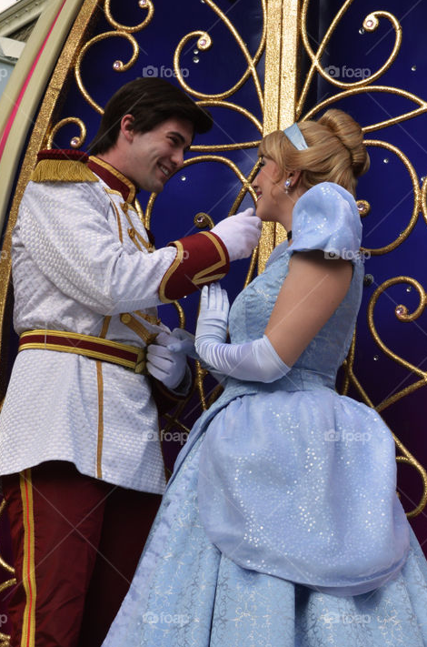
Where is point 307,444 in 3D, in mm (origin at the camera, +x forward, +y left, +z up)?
(1967, -148, -191)

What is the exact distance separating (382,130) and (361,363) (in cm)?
49

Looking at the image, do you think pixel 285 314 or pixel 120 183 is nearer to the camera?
pixel 285 314

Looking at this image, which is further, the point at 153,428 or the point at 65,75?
the point at 65,75

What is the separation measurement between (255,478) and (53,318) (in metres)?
0.54

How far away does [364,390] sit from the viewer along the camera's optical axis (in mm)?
2471

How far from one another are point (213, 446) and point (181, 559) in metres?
0.19

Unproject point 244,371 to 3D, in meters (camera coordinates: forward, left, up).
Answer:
(2.05, -0.05, -0.08)

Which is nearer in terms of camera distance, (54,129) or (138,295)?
(138,295)

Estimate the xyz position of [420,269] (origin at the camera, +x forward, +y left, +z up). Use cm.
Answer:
(248, -41, 11)

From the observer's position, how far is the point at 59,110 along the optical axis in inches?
109

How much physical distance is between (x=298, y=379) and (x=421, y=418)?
417 mm

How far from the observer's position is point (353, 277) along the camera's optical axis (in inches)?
83.7

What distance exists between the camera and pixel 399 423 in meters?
2.43

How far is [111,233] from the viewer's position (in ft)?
7.49

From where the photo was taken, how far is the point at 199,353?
2.18 m

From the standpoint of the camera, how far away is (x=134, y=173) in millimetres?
2442

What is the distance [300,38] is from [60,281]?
773mm

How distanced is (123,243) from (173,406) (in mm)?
345

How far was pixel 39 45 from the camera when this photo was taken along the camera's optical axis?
2.81m

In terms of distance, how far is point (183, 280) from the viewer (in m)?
2.23
